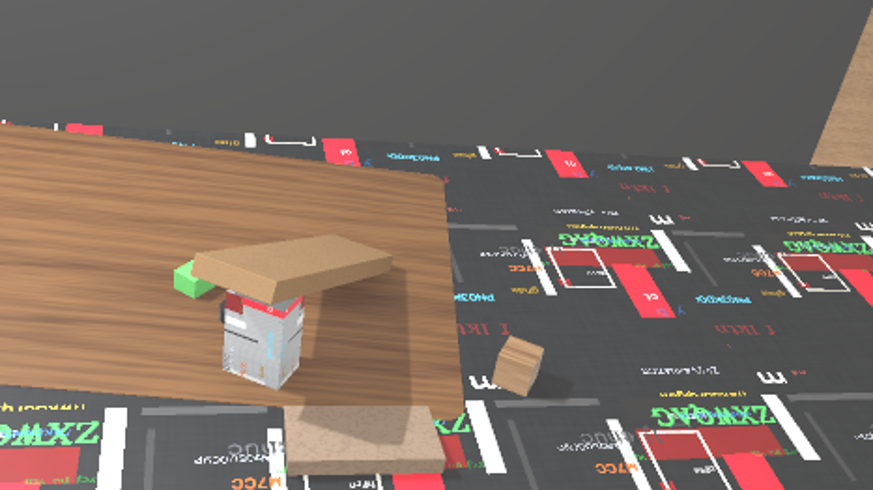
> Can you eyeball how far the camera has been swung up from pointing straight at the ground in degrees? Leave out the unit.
58
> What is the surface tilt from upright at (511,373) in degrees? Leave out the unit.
1
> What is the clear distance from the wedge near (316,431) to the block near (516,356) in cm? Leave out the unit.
6
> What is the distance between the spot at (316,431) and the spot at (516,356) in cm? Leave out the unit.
17
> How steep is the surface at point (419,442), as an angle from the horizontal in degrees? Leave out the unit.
11
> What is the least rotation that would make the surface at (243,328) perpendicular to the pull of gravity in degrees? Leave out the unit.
90
